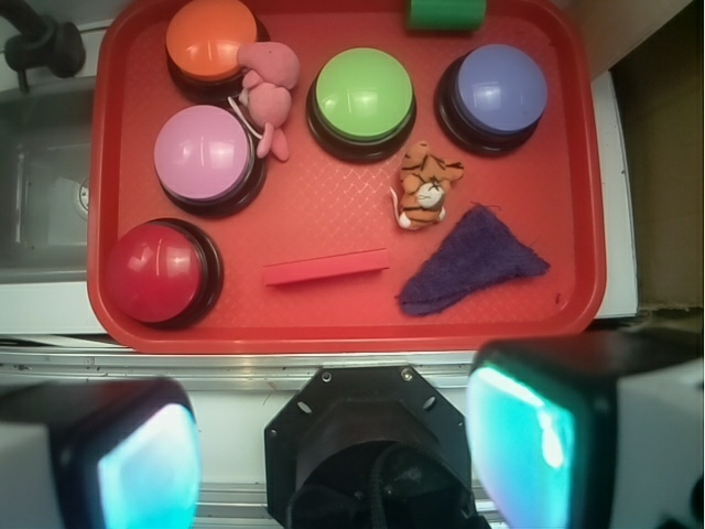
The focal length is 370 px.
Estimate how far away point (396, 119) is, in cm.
26.3
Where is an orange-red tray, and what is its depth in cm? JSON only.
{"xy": [572, 165], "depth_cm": 29.8}
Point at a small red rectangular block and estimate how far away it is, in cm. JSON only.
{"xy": [325, 267], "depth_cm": 26.2}
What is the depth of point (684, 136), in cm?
26.4
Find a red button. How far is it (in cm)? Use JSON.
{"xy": [161, 271], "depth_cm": 24.7}
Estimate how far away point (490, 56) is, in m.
0.270
